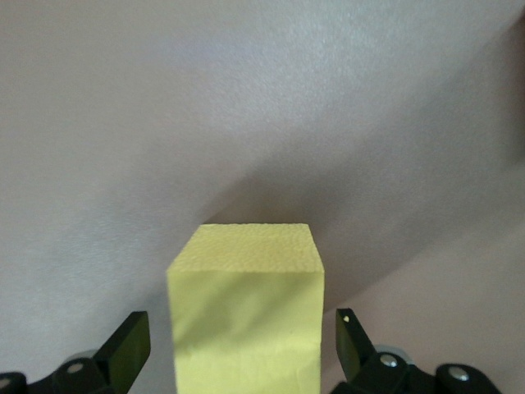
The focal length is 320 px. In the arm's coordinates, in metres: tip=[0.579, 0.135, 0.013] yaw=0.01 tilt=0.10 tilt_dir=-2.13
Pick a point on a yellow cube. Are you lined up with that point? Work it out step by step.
Yellow cube: pixel (247, 282)
Where the gripper would land: (243, 313)
Error right in the image ≈ 0.007 m
Error up in the image ≈ 0.040 m
Image right, in the arm's axes = (cos(yaw), sin(yaw)) = (cos(0.01), sin(0.01)) = (1.000, 0.010)
Image up, in the arm's axes = (-sin(yaw), cos(yaw)) = (-0.010, 1.000)
Move = error right × image right + error up × image up = 0.007 × (1.000, 0.010) + 0.040 × (-0.010, 1.000) = (0.007, 0.040) m
Target = tip + move = (0.579, 0.135) + (0.007, 0.040) = (0.586, 0.175) m
Length of the move = √(0.007² + 0.040²) = 0.041 m
Lined up (within 0.02 m)? 0.041 ≥ 0.02, so no
